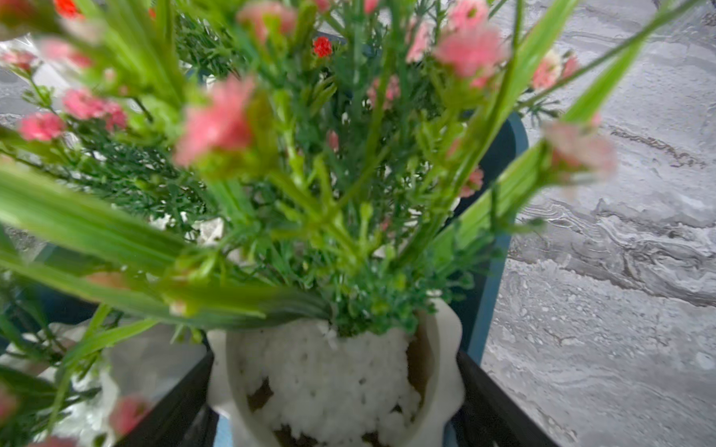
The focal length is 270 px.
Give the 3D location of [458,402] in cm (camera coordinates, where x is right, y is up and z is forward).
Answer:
(2.8, -4.6, 7.8)

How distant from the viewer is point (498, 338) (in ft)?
0.68

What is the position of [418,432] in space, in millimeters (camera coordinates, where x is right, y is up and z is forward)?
(16, -54, 78)

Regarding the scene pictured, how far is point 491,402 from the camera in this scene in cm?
6.9

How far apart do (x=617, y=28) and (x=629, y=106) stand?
10.6 cm

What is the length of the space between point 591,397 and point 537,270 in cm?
8.1

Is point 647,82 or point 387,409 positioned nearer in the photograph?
point 387,409

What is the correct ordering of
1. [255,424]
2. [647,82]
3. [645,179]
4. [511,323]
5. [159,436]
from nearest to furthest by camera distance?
[159,436]
[255,424]
[511,323]
[645,179]
[647,82]

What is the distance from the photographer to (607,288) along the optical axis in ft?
0.72

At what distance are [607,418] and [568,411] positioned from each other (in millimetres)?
23

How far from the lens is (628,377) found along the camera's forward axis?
7.85 inches

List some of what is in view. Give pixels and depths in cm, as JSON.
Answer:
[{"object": "white pot", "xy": [446, 366], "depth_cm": 8.7}]

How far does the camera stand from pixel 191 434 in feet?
0.20

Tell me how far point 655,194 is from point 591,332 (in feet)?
0.43

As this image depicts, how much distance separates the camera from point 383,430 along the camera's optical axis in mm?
89

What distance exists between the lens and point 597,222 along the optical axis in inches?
9.23

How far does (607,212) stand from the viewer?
0.24 meters

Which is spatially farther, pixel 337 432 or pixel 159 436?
pixel 337 432
